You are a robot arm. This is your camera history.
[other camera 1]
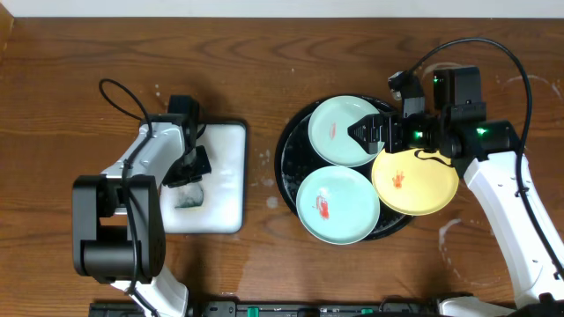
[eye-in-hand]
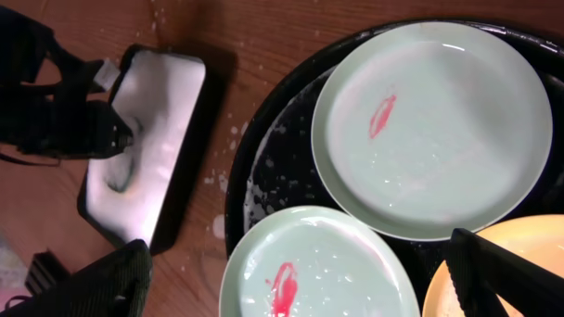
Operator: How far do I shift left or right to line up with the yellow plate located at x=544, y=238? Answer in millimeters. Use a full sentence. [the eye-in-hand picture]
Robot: Measured left/right from the fingertips, the yellow plate located at x=544, y=238 sits 177 mm to the right.
